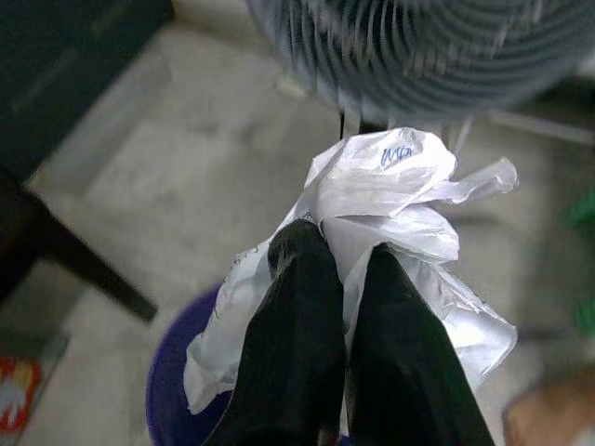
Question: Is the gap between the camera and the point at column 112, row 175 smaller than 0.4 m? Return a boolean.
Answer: False

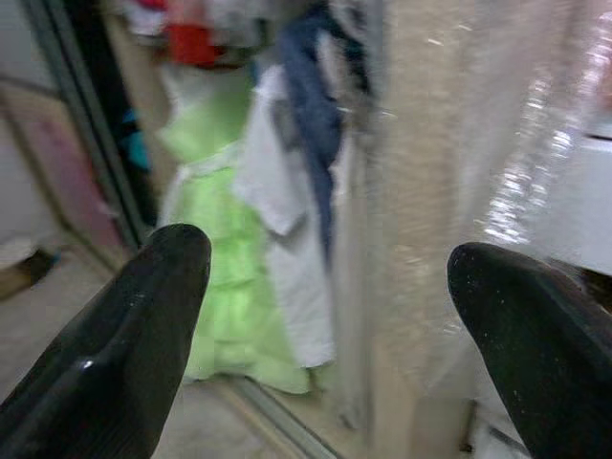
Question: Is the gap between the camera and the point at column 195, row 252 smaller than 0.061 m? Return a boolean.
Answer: False

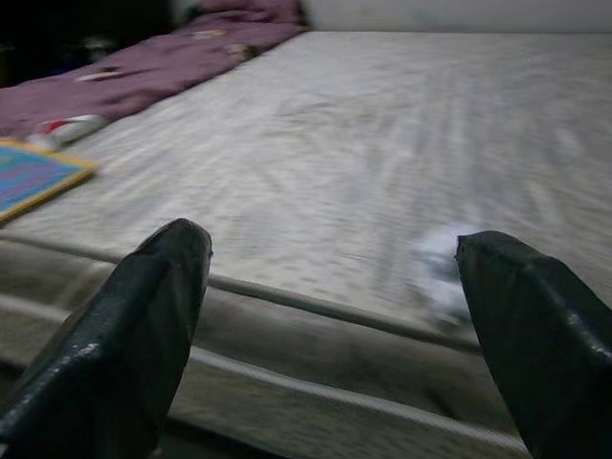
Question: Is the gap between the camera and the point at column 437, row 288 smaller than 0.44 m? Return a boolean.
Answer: True

